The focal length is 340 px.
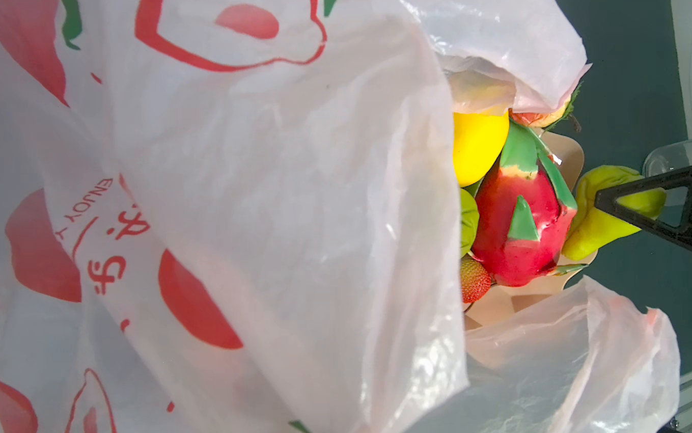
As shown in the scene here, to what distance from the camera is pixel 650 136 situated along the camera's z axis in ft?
1.819

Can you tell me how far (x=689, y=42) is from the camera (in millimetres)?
635

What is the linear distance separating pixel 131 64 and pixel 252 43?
0.035 m

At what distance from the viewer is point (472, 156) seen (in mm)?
285

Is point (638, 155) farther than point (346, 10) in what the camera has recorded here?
Yes

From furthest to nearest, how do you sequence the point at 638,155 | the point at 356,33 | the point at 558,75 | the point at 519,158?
the point at 638,155 → the point at 519,158 → the point at 558,75 → the point at 356,33

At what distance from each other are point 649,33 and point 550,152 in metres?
0.440

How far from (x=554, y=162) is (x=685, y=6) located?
57.5cm

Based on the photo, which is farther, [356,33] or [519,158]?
[519,158]

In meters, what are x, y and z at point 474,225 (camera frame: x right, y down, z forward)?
(0.111, 0.009, 0.299)

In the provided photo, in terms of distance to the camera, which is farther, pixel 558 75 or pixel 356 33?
pixel 558 75

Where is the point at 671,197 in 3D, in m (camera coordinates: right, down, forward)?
(0.255, -0.013, 0.276)

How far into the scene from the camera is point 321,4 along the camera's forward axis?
0.370 feet

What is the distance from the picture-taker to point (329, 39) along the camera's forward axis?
0.110 metres

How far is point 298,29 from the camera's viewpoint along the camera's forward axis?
0.110 metres

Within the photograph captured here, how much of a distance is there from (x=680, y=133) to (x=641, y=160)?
12.6cm

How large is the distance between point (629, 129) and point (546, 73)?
46.2 cm

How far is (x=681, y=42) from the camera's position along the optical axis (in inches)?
24.78

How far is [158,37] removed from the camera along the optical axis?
10.4 cm

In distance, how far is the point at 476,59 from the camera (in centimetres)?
18.1

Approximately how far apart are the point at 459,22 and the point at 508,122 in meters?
0.181

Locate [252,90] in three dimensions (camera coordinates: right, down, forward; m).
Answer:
(-0.026, -0.032, 0.097)

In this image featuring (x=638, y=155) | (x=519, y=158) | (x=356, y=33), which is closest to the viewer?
(x=356, y=33)
